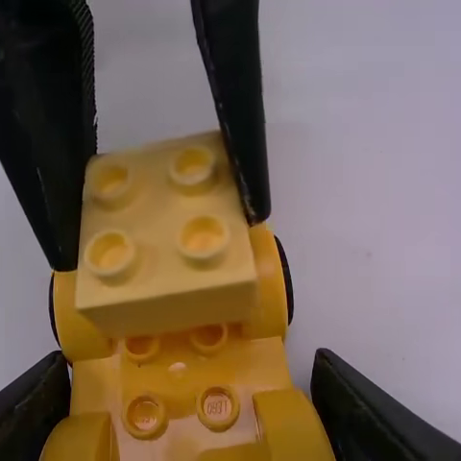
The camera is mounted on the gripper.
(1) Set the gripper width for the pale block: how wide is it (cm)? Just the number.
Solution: 3.2
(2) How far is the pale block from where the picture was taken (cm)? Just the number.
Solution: 7.7
